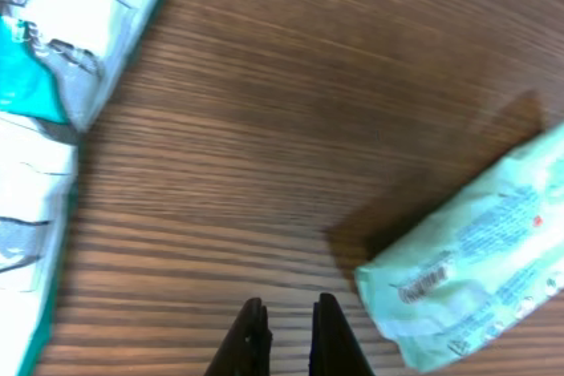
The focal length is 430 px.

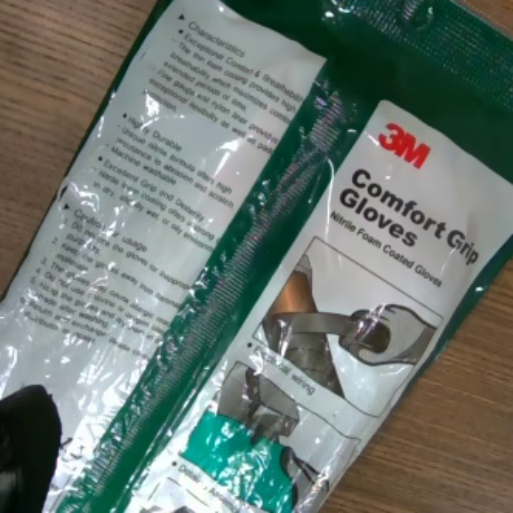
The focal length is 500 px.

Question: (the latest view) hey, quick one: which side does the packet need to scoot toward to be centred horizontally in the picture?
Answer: left

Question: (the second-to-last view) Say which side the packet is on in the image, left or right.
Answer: right

